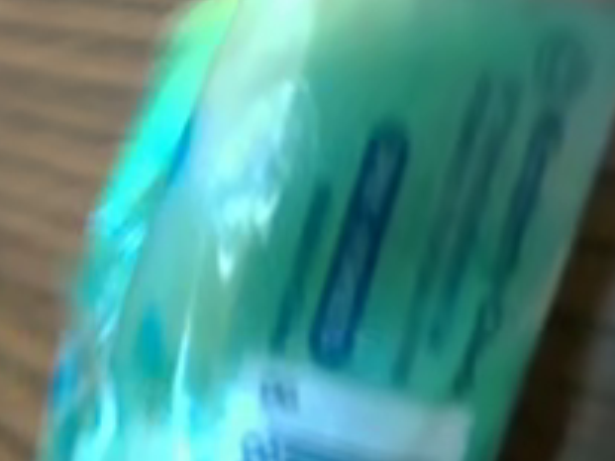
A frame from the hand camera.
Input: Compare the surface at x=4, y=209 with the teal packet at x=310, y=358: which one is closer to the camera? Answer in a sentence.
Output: Of the surface at x=4, y=209 and the teal packet at x=310, y=358, the camera is closer to the teal packet at x=310, y=358.
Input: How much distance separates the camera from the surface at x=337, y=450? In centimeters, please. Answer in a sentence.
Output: The surface at x=337, y=450 lies at roughly 6.8 centimeters from the camera.
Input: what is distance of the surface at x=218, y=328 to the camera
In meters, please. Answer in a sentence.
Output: The surface at x=218, y=328 appears at a camera distance of 0.066 meters.
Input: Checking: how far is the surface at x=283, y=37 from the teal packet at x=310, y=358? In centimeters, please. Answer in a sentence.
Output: The 3D distance between the surface at x=283, y=37 and the teal packet at x=310, y=358 comes to 2.2 centimeters.
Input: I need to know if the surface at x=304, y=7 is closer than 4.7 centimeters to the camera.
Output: No
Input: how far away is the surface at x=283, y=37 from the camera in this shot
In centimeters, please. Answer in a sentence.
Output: In this image, the depth of the surface at x=283, y=37 is roughly 6.6 centimeters.
